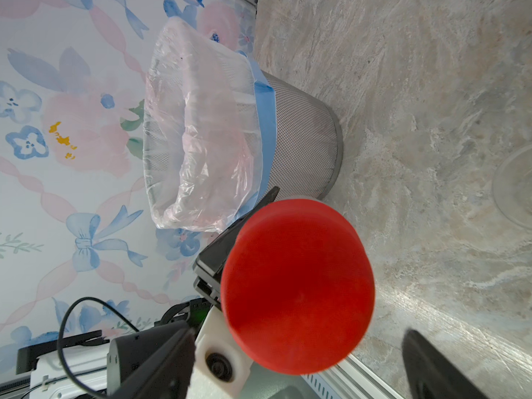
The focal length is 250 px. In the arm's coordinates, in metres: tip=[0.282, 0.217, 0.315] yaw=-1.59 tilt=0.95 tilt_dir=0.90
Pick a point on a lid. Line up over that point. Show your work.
Lid: pixel (296, 286)
Spot straight below the gripper: (304, 341)
Gap right in the picture: about 0.000 m
Gap up in the picture: about 0.020 m
Picture right, in the arm's axes = (cos(yaw), sin(yaw)) = (cos(-1.59), sin(-1.59)) = (-0.019, -1.000)
Picture up, in the arm's axes = (-sin(yaw), cos(yaw)) = (1.000, -0.019)
Move = gap right * picture right + gap up * picture up = 0.000 * (-0.019, -1.000) + 0.020 * (1.000, -0.019) = (0.020, 0.000) m
Target = tip + move = (0.282, 0.217) + (0.020, 0.000) = (0.302, 0.217) m
Length of the move = sqrt(0.020^2 + 0.000^2) = 0.02000 m
Already lined up (within 0.02 m)? 0.02000 >= 0.02, so no
